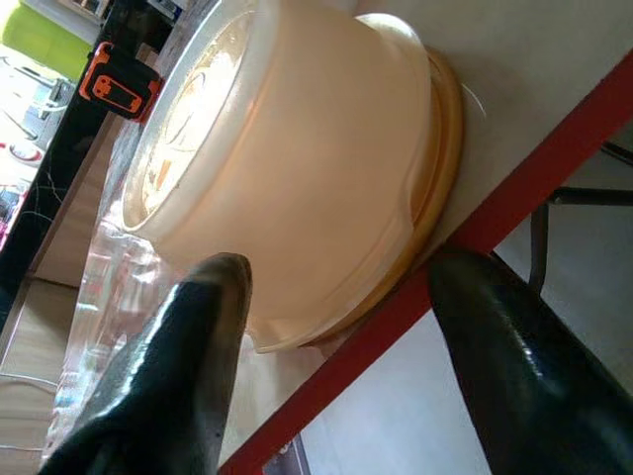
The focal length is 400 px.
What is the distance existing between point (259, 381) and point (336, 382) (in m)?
0.033

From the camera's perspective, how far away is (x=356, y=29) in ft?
0.367

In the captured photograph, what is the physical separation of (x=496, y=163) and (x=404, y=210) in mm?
25

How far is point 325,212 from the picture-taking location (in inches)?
4.15

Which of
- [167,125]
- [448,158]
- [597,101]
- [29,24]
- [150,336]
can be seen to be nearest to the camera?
[150,336]

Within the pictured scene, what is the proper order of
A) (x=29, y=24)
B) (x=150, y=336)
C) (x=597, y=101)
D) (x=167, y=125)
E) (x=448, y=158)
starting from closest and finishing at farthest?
(x=150, y=336) < (x=597, y=101) < (x=448, y=158) < (x=167, y=125) < (x=29, y=24)

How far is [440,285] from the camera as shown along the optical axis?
0.316ft

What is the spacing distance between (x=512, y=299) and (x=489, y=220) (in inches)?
1.33

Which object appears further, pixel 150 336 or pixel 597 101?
pixel 597 101

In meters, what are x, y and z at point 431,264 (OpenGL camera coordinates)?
(0.029, -0.008, -0.100)

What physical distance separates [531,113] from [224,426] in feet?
0.325

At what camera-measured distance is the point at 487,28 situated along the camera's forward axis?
120 mm

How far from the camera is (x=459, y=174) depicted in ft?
0.351

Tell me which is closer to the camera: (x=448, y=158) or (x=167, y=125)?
(x=448, y=158)

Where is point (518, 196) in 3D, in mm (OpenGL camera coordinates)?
(50, 10, -97)

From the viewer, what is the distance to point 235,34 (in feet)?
0.473

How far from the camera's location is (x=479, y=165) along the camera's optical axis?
0.337 ft

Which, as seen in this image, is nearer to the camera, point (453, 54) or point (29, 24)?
point (453, 54)

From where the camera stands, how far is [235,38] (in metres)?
0.143

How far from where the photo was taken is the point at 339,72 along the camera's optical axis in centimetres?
10.3

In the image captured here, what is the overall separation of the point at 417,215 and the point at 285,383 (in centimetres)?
7.2

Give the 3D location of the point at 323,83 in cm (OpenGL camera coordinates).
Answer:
(0.2, 3.9, -10.2)

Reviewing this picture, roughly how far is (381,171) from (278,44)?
42 millimetres
